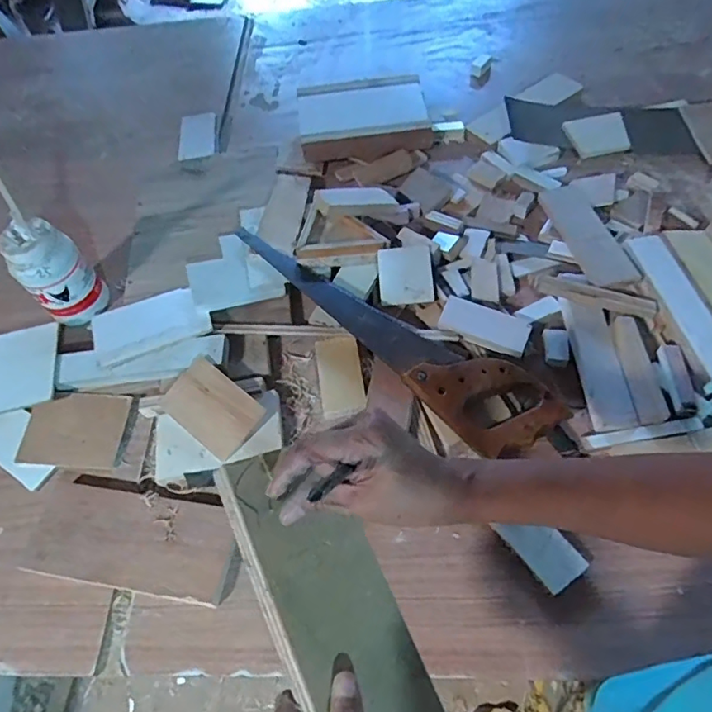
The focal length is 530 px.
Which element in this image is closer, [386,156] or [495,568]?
[495,568]

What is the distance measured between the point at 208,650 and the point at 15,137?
1.04 meters

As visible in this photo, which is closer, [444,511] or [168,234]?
[444,511]

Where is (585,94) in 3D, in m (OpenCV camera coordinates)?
(0.371, -0.423, 0.858)

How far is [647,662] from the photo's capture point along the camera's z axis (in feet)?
1.51

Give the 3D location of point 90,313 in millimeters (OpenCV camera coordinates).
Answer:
(-362, -58, 723)

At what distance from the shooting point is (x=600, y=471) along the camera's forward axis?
13.57 inches

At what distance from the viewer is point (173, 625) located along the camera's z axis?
51.0cm

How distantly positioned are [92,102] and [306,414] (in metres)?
0.88

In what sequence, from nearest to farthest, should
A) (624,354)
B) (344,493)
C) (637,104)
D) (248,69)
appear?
1. (344,493)
2. (624,354)
3. (637,104)
4. (248,69)

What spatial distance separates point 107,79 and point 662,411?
1184 mm

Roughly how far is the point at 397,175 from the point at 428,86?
226 mm

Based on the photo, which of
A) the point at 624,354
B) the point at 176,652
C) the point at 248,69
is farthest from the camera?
the point at 248,69

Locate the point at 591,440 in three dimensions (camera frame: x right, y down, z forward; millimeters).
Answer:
(244, 88, 549)

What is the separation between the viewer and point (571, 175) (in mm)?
778

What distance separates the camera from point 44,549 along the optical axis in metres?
0.55

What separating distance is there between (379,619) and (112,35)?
1297 millimetres

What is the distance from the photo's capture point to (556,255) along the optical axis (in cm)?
68.3

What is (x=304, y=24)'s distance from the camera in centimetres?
112.7

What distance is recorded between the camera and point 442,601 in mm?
499

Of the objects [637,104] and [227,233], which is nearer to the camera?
[227,233]

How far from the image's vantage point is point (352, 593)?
34.4cm

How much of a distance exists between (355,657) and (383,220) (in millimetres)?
563
